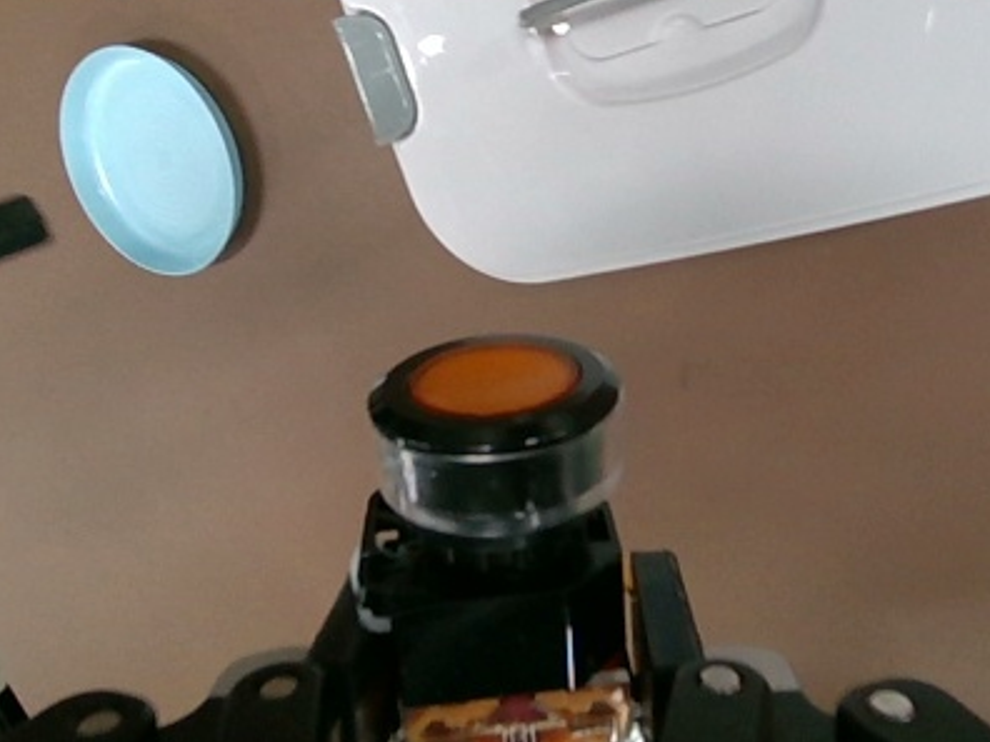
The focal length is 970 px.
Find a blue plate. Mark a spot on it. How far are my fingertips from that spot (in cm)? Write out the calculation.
Where the fingertips would meet: at (516, 598), depth: about 16.4 cm
Blue plate: at (143, 136), depth: about 76.6 cm
Ahead = object depth - fingertip depth = 76.6 - 16.4 = 60.2 cm
Right of the fingertips: about -33.7 cm
Down from the fingertips: about -14.7 cm
Distance = sqrt(ahead^2 + right^2 + down^2) = sqrt(60.2^2 + (-33.7)^2 + (-14.7)^2) = 70.5 cm
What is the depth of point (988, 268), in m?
0.54
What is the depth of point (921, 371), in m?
0.57
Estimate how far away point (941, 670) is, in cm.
62.8
